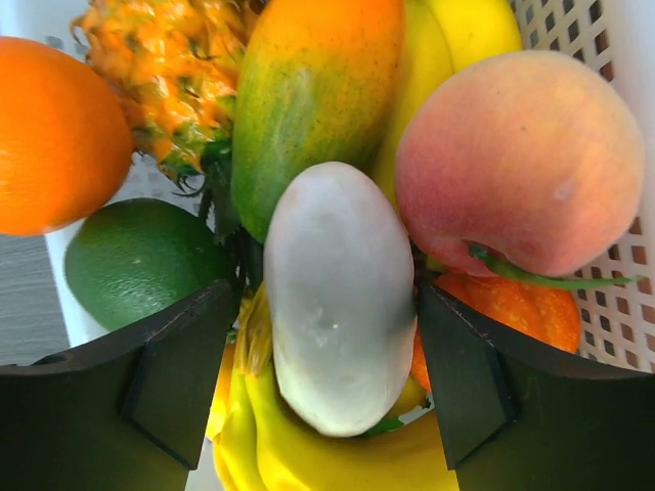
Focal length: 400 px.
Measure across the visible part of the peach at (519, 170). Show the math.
Actual size ≈ 6.3 cm
Opposite edges: (519, 51), (519, 267)
Size in the image = 267 - 51 = 216 px
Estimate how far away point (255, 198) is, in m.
0.156
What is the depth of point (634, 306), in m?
0.145
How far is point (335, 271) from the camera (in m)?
0.124
